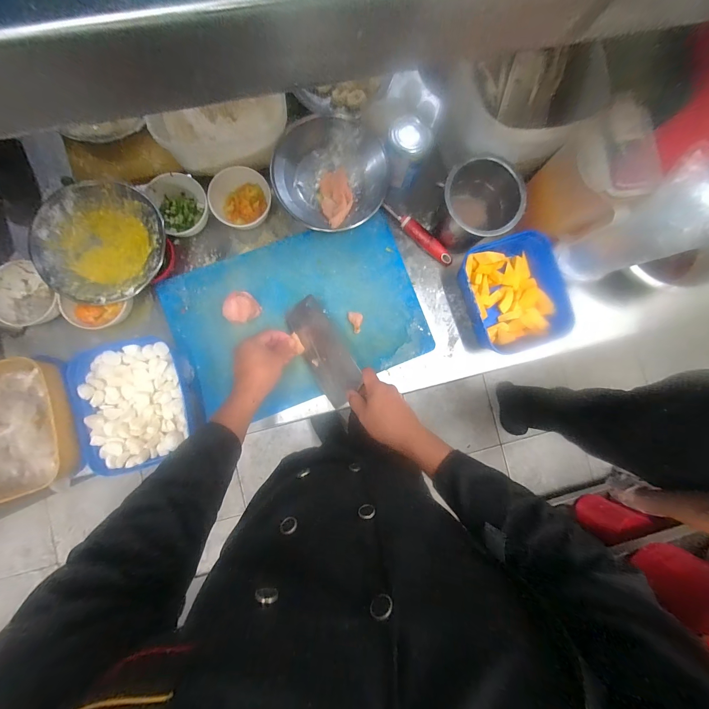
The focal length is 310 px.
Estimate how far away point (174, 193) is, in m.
0.546
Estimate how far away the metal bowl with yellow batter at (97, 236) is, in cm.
52.4
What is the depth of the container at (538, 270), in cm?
59.3
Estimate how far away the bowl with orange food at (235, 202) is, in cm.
57.2
